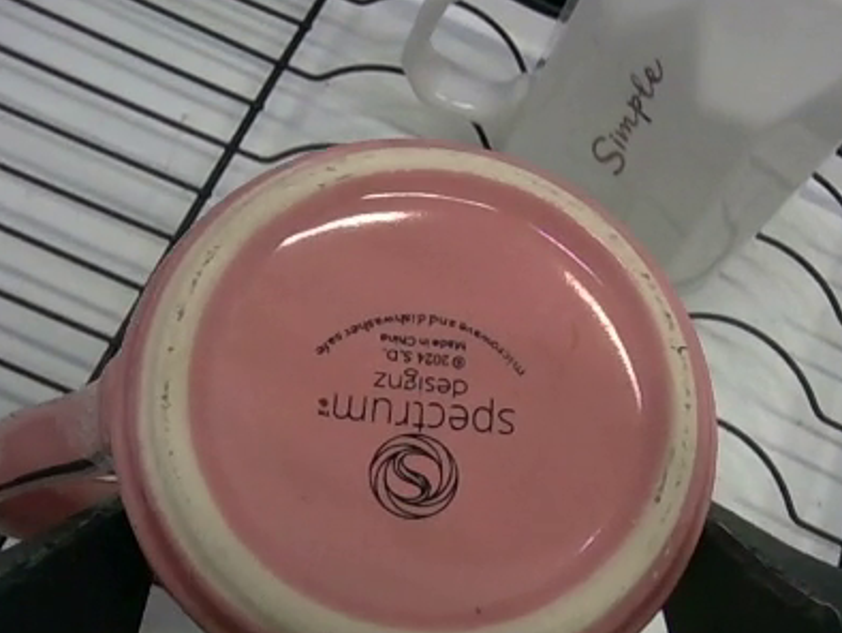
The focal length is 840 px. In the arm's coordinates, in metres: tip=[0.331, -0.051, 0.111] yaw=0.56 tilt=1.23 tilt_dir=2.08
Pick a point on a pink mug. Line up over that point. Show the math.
Pink mug: pixel (398, 420)
Spot straight below the gripper: (396, 552)
Error right in the picture ≈ -0.005 m
Error up in the picture ≈ 0.007 m
Picture right, in the arm's axes = (cos(yaw), sin(yaw)) = (cos(0.56), sin(0.56)) = (0.847, 0.531)
Picture up, in the arm's axes = (-sin(yaw), cos(yaw)) = (-0.531, 0.847)
Move = error right · picture right + error up · picture up = -0.005 · (0.847, 0.531) + 0.007 · (-0.531, 0.847) = (-0.008, 0.003) m
Goal = tip + move = (0.331, -0.051) + (-0.008, 0.003) = (0.323, -0.048) m
Distance to move = √((-0.008)² + 0.003²) = 0.009 m
Already lined up (within 0.02 m)? 0.009 < 0.02, so yes
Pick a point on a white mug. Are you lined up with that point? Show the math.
White mug: pixel (736, 28)
Spot straight below the gripper: (396, 552)
Error right in the picture ≈ 0.063 m
Error up in the picture ≈ 0.100 m
Picture right, in the arm's axes = (cos(yaw), sin(yaw)) = (cos(0.56), sin(0.56)) = (0.847, 0.531)
Picture up, in the arm's axes = (-sin(yaw), cos(yaw)) = (-0.531, 0.847)
Move = error right · picture right + error up · picture up = 0.063 · (0.847, 0.531) + 0.100 · (-0.531, 0.847) = (0.000, 0.118) m
Goal = tip + move = (0.331, -0.051) + (0.000, 0.118) = (0.331, 0.067) m
Distance to move = √(0.000² + 0.118²) = 0.118 m
Lined up (within 0.02 m)? 0.118 ≥ 0.02, so no
